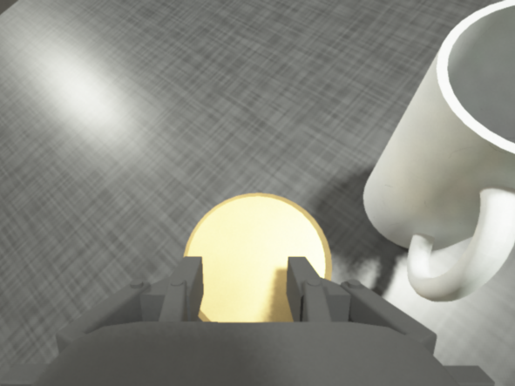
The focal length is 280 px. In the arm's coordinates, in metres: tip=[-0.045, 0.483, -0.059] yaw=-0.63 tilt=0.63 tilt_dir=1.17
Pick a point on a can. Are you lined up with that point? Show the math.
Can: at (253, 256)
Where the gripper would land, going straight down: (250, 279)
Offset right in the picture ≈ 0.003 m
Offset up in the picture ≈ 0.013 m
Picture right, in the arm's axes = (cos(yaw), sin(yaw)) = (cos(-0.63), sin(-0.63)) = (0.808, -0.589)
Picture up, in the arm's axes = (-sin(yaw), cos(yaw)) = (0.589, 0.808)
Move = offset right × picture right + offset up × picture up = 0.003 × (0.808, -0.589) + 0.013 × (0.589, 0.808) = (0.010, 0.009) m
Target = tip + move = (-0.045, 0.483) + (0.010, 0.009) = (-0.035, 0.492) m
Distance to move = √(0.010² + 0.009²) = 0.013 m
Lined up (within 0.02 m)? 0.013 < 0.02, so yes
